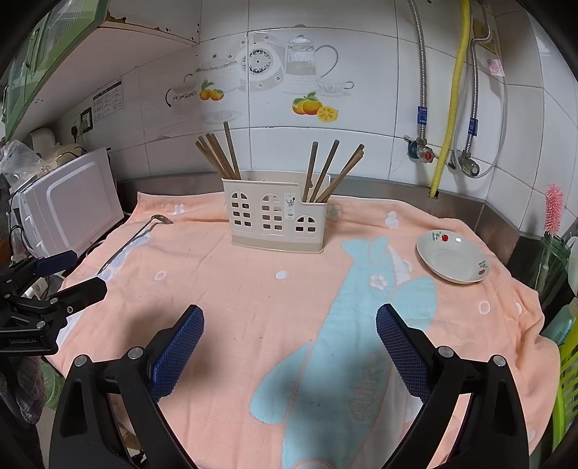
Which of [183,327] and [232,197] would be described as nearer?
[183,327]

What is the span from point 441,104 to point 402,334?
53.1 centimetres

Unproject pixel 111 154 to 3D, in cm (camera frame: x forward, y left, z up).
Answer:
(52.2, 59.0, 30.4)

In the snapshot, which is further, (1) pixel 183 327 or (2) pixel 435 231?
(2) pixel 435 231

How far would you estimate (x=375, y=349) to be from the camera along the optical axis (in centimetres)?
25.7

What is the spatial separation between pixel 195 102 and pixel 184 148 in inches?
5.08

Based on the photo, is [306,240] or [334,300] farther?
[306,240]

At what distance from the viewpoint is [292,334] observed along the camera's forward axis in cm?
28.4

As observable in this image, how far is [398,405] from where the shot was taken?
18.5cm

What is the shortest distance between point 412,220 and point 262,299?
1.282ft

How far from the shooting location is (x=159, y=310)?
1.002ft

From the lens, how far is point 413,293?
33.7 centimetres

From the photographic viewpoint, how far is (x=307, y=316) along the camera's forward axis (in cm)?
31.0

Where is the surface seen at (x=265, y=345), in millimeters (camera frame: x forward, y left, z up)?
(269, 30, -131)

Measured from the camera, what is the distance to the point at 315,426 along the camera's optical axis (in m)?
0.179

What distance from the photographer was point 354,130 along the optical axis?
16.78 inches

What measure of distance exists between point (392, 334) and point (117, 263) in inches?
20.37

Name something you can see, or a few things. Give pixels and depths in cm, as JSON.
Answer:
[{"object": "small white dish", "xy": [453, 261], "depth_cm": 38.7}, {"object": "cream utensil holder", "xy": [276, 222], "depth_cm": 40.6}, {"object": "metal spoon", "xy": [162, 218], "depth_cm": 49.7}]
